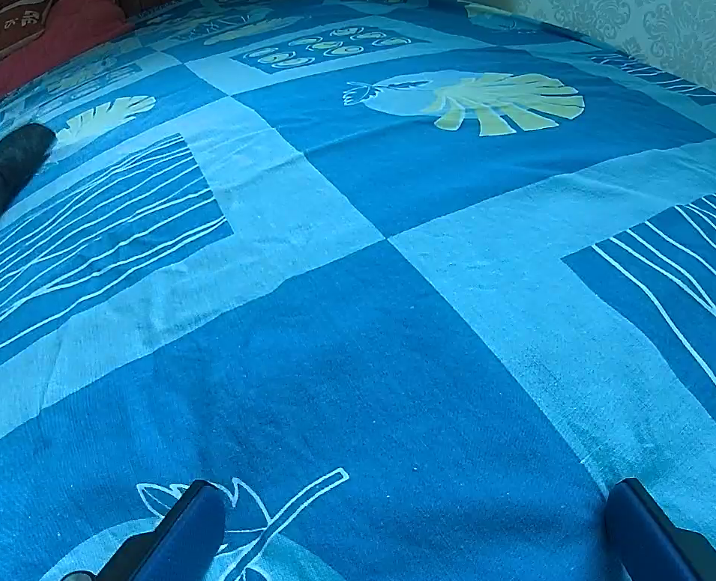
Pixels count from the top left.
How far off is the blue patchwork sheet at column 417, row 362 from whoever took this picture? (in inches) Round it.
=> 5 in
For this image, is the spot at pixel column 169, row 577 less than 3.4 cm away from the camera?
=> No
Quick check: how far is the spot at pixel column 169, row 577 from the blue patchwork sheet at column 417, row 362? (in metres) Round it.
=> 0.08 m
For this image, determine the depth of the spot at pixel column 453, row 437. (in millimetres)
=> 107 mm
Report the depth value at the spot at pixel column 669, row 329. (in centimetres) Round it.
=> 12 cm
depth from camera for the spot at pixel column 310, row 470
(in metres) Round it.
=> 0.11 m
